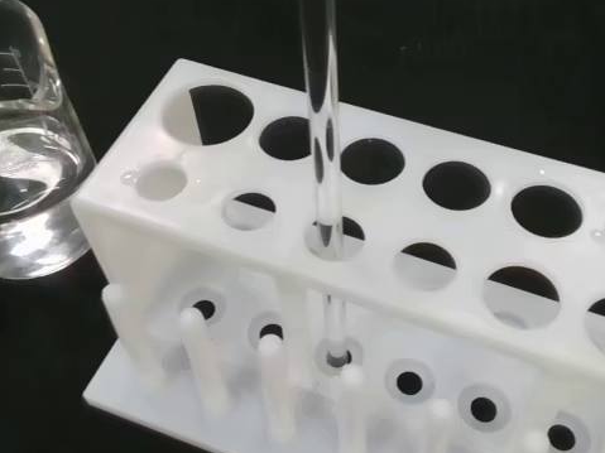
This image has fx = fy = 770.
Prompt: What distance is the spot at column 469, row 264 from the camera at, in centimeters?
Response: Roughly 22.2 cm.

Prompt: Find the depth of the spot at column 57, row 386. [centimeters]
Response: That's 30.4 cm.

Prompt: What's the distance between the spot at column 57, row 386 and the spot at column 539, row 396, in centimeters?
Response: Somewhere around 18.1 cm.

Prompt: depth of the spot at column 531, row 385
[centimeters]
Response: Roughly 28.7 cm.

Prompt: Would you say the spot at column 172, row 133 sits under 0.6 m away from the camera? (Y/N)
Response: Y

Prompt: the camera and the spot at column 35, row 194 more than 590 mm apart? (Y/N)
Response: N

